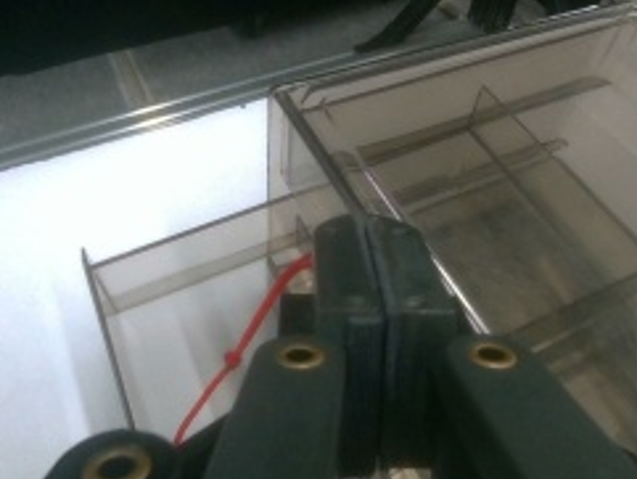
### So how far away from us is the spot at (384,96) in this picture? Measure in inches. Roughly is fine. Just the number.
6

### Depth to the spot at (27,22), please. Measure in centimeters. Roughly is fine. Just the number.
107

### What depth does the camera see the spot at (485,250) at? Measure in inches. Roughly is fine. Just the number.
9

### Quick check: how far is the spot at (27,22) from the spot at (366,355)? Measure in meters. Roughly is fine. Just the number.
1.22

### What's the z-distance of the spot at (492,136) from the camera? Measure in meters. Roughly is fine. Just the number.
0.20

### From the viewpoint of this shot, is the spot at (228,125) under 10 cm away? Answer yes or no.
no

